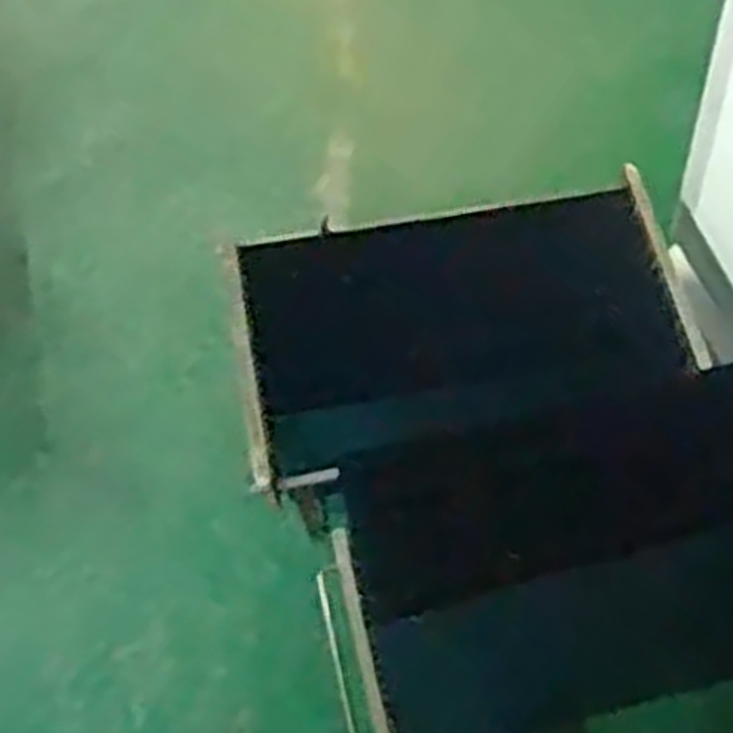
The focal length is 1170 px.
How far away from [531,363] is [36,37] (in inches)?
47.49

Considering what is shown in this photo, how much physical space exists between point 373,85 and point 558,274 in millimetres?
791

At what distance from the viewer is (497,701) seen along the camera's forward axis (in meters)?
1.509

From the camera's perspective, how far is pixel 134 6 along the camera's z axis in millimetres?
2182

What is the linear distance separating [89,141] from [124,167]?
0.080 metres

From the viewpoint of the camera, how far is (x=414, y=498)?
4.840ft

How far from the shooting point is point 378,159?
2.083 meters

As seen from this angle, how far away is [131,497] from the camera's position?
1761 millimetres

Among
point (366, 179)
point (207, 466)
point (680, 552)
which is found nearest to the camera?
point (680, 552)

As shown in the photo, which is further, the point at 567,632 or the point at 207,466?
the point at 207,466

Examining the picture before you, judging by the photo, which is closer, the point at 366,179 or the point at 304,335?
the point at 304,335

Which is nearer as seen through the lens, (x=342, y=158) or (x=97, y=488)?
(x=97, y=488)

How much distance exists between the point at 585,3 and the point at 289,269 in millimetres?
1156

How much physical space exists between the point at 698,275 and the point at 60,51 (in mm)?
1186

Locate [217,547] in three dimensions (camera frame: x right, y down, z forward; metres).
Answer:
(-0.201, 0.254, 1.694)

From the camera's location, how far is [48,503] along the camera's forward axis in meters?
1.774

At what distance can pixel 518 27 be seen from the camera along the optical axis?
2.364 m

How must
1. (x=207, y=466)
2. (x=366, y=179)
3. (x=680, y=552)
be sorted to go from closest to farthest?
1. (x=680, y=552)
2. (x=207, y=466)
3. (x=366, y=179)

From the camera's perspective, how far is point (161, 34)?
2.131 m

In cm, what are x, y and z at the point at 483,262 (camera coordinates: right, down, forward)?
(16.2, -14.2, 158.9)

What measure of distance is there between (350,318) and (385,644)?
1.419 feet

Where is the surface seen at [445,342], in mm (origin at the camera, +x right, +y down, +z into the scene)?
(108, -32, 1556)

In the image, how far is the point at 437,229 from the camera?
162.9 centimetres
